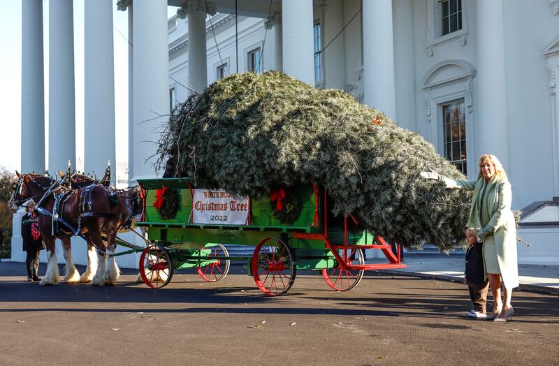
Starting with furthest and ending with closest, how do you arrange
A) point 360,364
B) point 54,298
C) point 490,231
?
point 54,298 → point 490,231 → point 360,364

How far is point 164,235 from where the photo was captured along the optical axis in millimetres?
12320

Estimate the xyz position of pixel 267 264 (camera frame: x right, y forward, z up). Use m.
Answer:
(-0.19, 10.53, -1.24)

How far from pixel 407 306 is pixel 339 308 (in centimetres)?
95

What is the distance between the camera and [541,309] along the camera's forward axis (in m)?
8.94

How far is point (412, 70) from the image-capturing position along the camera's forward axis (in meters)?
24.2

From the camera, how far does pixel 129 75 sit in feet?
103

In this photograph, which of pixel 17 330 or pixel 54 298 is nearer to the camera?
pixel 17 330

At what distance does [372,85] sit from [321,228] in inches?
424

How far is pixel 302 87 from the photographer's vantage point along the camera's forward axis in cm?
1080

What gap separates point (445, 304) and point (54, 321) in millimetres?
5187

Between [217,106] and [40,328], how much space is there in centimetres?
423

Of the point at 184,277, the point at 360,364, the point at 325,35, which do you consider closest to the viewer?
the point at 360,364

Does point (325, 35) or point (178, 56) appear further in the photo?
point (178, 56)

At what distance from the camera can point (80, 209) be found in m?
13.2

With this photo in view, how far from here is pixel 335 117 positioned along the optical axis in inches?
384

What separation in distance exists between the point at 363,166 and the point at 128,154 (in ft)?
73.7

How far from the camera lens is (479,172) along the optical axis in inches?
324

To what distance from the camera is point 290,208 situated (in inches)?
393

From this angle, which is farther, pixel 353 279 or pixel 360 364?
pixel 353 279

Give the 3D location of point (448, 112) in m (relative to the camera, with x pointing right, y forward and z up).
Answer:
(5.68, 23.30, 2.36)

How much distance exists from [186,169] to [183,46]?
103 ft

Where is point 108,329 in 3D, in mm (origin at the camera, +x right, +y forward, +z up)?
(-1951, 7902, -1672)
